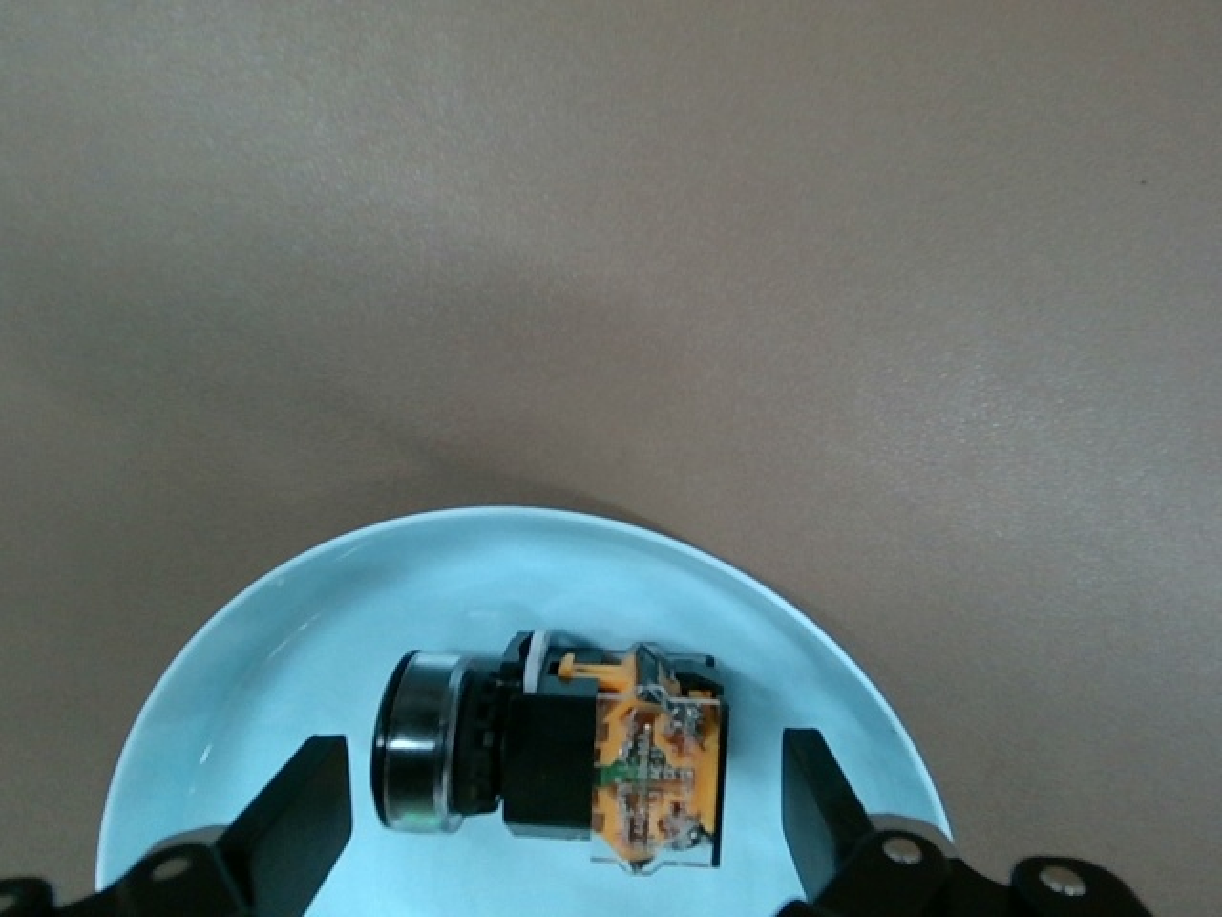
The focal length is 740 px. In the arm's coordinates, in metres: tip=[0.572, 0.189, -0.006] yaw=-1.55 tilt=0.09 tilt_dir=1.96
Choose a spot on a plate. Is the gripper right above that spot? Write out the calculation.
Plate: at (294, 660)
Going straight down, the gripper lands at: (570, 746)
Gap right in the picture ~ -0.064 m
Gap up in the picture ~ 0.017 m
Picture right, in the arm's axes = (cos(yaw), sin(yaw)) = (cos(-1.55), sin(-1.55)) = (0.021, -1.000)
Picture up, in the arm's axes = (-sin(yaw), cos(yaw)) = (1.000, 0.021)
Move = gap right * picture right + gap up * picture up = -0.064 * (0.021, -1.000) + 0.017 * (1.000, 0.021) = (0.016, 0.064) m
Target = tip + move = (0.572, 0.189) + (0.016, 0.064) = (0.588, 0.253) m
Length of the move = sqrt(0.016**2 + 0.064**2) = 0.066 m
Lined up (within 0.02 m)? 0.066 >= 0.02, so no
